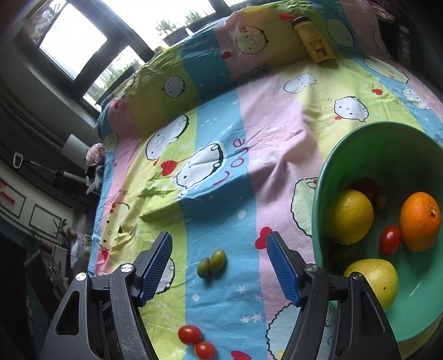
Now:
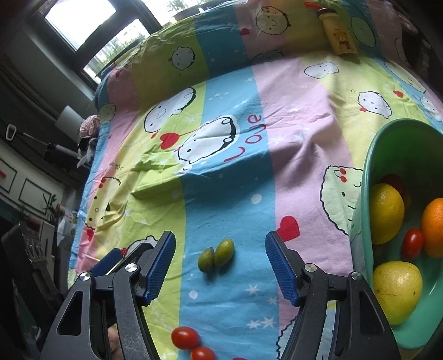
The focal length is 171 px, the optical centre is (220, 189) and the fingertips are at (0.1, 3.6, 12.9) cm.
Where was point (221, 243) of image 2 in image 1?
[214, 253]
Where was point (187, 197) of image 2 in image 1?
[186, 218]
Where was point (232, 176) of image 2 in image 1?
[220, 197]
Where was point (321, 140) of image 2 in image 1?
[294, 157]
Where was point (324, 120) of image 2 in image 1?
[297, 136]
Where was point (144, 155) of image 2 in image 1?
[148, 182]
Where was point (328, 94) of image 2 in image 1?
[303, 109]
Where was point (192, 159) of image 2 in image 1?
[188, 184]
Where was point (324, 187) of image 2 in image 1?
[294, 200]
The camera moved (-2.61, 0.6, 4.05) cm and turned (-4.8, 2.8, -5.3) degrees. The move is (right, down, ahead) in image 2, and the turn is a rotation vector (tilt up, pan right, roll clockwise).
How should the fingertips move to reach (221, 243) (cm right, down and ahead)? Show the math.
Match in image 1: (214, 253)
Lens distortion: small
Without the rotation = (214, 253) rotated by (4.8, -2.8, 5.3) degrees = (201, 236)
Shift in x = 201 − 221 = -20 px
Pixels from centre = 201 − 220 = -19 px
Depth = (focal length × move right − pixels from centre × move ahead) ÷ shift = (171 × (-2.61) − (-19) × 4.05) ÷ (-20) = (-446.31 − (-76.95)) ÷ (-20) = -369.36 ÷ (-20) = 18.5 cm
Right of the camera ≈ 0.1 cm
Down from the camera ≈ 6.0 cm
From the fingertips = (right, down, depth) − fingertips = (0.1, 6.0, 18.5) − (0.1, 3.6, 12.9) = (0.0, 2.4, 5.6) cm
Would the fingertips close on that exact spot? no
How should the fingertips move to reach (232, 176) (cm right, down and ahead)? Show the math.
Match in image 1: (220, 197)
Lens distortion: small
Without the rotation = (220, 197) rotated by (4.8, -2.8, 5.3) degrees = (212, 182)
Shift in x = 212 − 232 = -20 px
Pixels from centre = 212 − 220 = -8 px
Depth = (focal length × move right − pixels from centre × move ahead) ÷ shift = (171 × (-2.61) − (-8) × 4.05) ÷ (-20) = (-446.31 − (-32.4)) ÷ (-20) = -413.91 ÷ (-20) = 20.7 cm
Right of the camera = (x − centre x) × depth ÷ focal length = (232 − 220) × 20.7 ÷ 171 = 1.5 cm
Down from the camera = (y − centre y) × depth ÷ focal length = (176 − 189) × 20.7 ÷ 171 = -1.6 cm
From the fingertips = (right, down, depth) − fingertips = (1.5, -1.6, 20.7) − (0.1, 3.6, 12.9) = (1.4, -5.2, 7.8) cm
Would the fingertips close on that exact spot? no
